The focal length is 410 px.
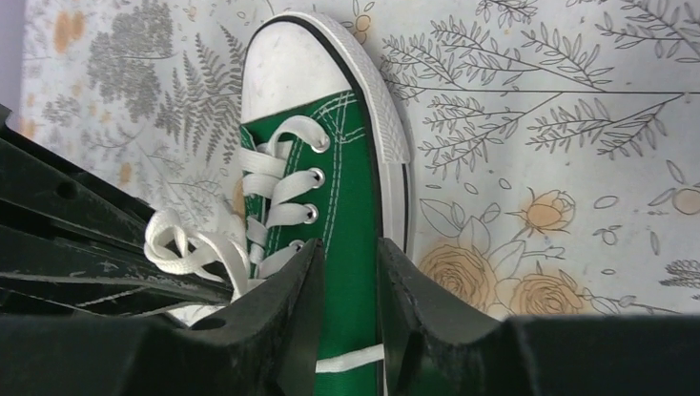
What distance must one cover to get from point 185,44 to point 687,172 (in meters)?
0.33

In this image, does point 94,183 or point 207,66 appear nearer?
point 94,183

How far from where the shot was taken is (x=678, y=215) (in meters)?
0.15

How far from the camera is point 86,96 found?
42.6 cm

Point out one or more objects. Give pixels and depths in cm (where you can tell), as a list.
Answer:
- green canvas [350, 193]: 19.4 cm
- lace strand [352, 357]

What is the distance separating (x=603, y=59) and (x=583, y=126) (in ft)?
0.09

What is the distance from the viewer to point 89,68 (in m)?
0.42

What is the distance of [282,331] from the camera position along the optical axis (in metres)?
0.07

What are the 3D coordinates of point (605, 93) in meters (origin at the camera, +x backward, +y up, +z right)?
(-0.160, 0.041, 0.100)

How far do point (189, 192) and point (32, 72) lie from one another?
0.37 metres

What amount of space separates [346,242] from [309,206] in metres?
0.02

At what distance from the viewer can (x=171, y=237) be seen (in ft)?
0.56

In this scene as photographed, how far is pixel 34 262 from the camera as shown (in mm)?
163

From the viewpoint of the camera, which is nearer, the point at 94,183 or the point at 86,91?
the point at 94,183

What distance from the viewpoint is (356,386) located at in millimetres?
188

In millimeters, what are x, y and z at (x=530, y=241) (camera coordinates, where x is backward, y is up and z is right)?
(-178, -19, 78)

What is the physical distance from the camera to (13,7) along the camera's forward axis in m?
0.58

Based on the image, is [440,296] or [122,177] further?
[122,177]
